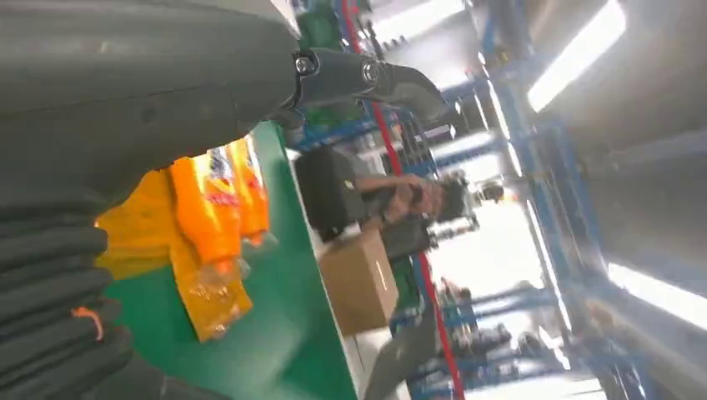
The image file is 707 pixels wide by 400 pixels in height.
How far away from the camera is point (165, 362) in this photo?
14.40 inches

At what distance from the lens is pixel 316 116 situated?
271.4 cm

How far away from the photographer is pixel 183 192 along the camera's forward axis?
41.0 cm

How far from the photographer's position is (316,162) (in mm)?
906

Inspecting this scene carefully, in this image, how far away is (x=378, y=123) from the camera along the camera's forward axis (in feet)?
8.747
